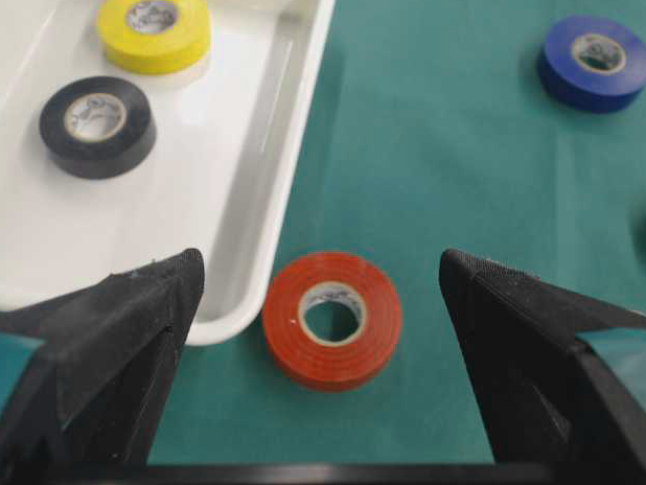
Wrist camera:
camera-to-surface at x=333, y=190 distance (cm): 41.3
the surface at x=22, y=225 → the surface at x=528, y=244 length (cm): 30.2
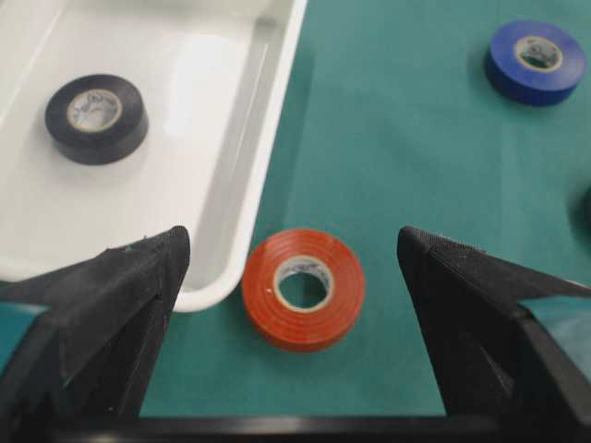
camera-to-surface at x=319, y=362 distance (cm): 34.9
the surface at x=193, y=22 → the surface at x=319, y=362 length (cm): 29.5
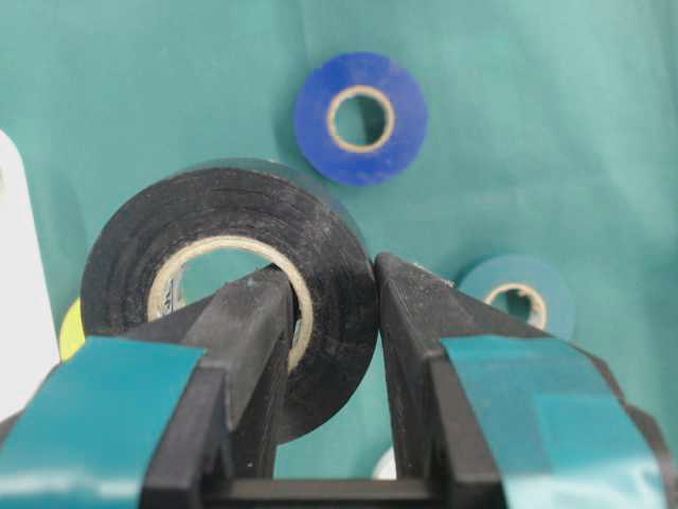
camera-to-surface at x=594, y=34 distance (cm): 40.1
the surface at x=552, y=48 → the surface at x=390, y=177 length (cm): 12.6
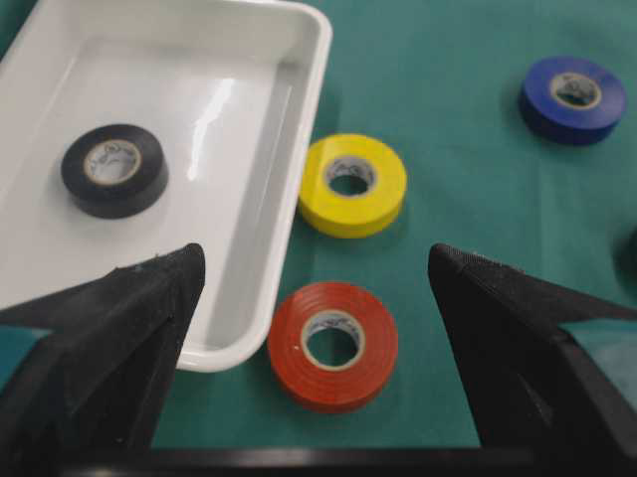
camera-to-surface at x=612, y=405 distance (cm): 8.9
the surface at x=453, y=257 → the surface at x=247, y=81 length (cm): 37.4
